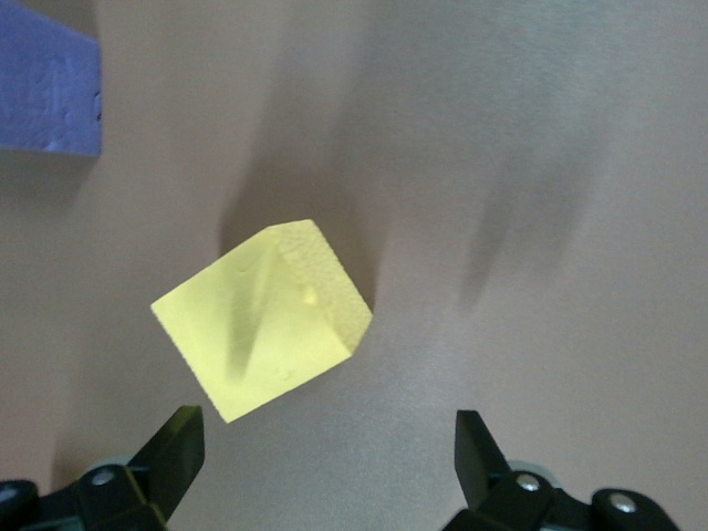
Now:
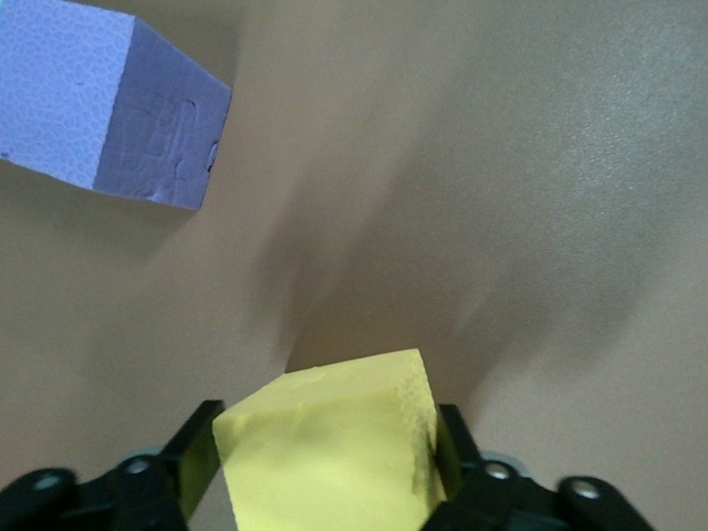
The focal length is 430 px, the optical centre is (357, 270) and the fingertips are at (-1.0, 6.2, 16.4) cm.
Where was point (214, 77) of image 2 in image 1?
[75, 32]
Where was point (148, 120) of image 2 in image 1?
[22, 77]
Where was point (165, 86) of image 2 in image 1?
[28, 46]
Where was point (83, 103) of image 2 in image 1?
out of view
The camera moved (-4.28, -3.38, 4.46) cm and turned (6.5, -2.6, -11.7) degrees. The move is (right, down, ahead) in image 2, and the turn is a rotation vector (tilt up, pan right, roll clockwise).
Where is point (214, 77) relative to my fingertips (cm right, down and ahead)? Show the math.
Match in image 1: (75, 32)
Lens distortion: small
Without the rotation = (75, 32) rotated by (-6.5, 2.6, 11.7) degrees = (162, 52)
Shift in x = 162 - 214 = -52 px
Pixels from centre = 162 - 357 = -195 px
Depth = (focal length * move right - pixels from centre * move ahead) / shift = (430 * (-4.28) - (-195) * 4.46) / (-52) = (-1840.4 - (-869.7)) / (-52) = -970.7 / (-52) = 18.7 cm
Right of the camera = (x - centre x) * depth / focal length = (214 - 357) * 18.7 / 430 = -6.2 cm
Down from the camera = (y - centre y) * depth / focal length = (77 - 270) * 18.7 / 430 = -8.4 cm
From the fingertips = (right, down, depth) - fingertips = (-6.2, -8.4, 18.7) - (-1.0, 6.2, 16.4) = (-5.2, -14.6, 2.3) cm
Would closing now pinch that exact spot? no
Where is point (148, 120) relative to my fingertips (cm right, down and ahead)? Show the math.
Match in image 1: (22, 77)
Lens distortion: small
Without the rotation = (22, 77) rotated by (-6.5, 2.6, 11.7) degrees = (105, 82)
Shift in x = 105 - 148 = -43 px
Pixels from centre = 105 - 357 = -252 px
Depth = (focal length * move right - pixels from centre * move ahead) / shift = (430 * (-4.28) - (-252) * 4.46) / (-43) = (-1840.4 - (-1123.92)) / (-43) = -716.48 / (-43) = 16.7 cm
Right of the camera = (x - centre x) * depth / focal length = (148 - 357) * 16.7 / 430 = -8.1 cm
Down from the camera = (y - centre y) * depth / focal length = (120 - 270) * 16.7 / 430 = -5.8 cm
From the fingertips = (right, down, depth) - fingertips = (-8.1, -5.8, 16.7) - (-1.0, 6.2, 16.4) = (-7.1, -12.0, 0.3) cm
Would closing now pinch that exact spot? no
